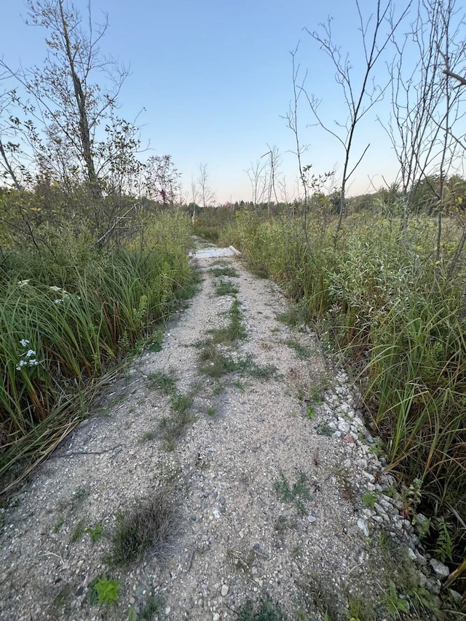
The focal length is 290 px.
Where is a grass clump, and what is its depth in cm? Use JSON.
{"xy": [145, 529], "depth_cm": 102.4}
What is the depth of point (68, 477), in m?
1.197
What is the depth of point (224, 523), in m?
1.070
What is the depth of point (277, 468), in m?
1.230
